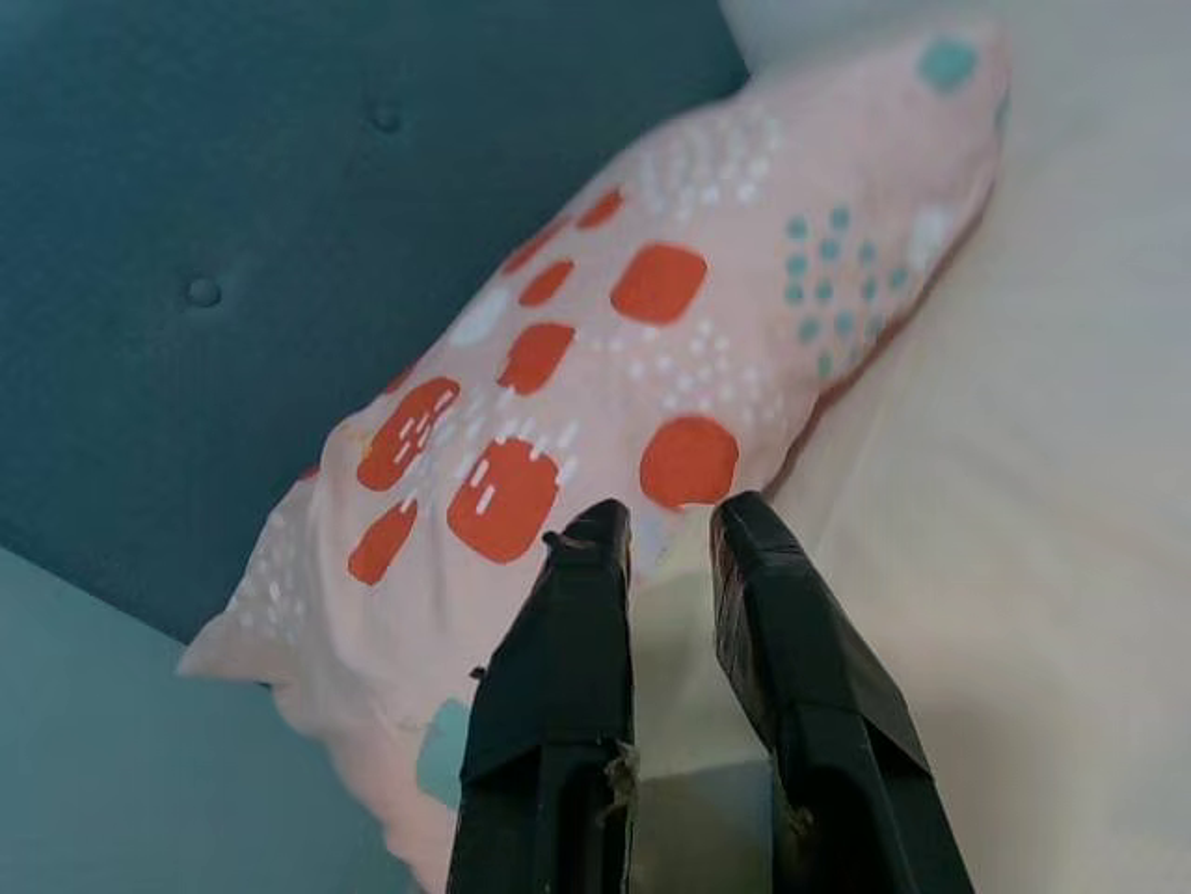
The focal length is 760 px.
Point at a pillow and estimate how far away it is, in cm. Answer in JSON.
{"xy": [652, 336], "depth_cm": 44.0}
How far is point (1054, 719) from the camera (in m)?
0.32
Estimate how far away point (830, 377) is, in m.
0.46
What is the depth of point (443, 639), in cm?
40.3
